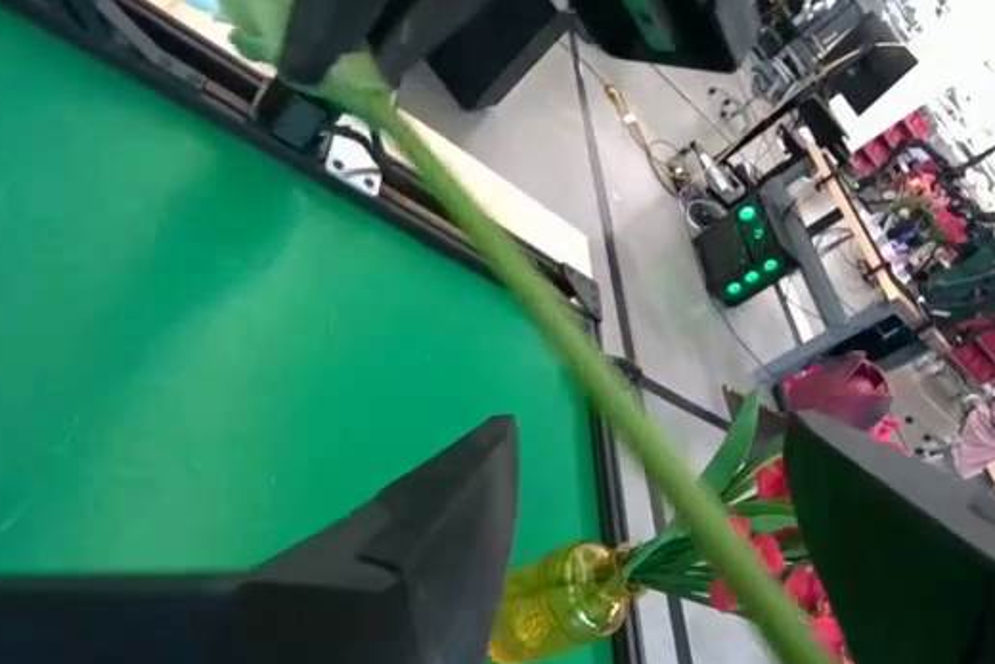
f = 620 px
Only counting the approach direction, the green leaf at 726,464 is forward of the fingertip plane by 17.3 cm.
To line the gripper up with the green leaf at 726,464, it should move 6.2 cm right and 11.4 cm down.
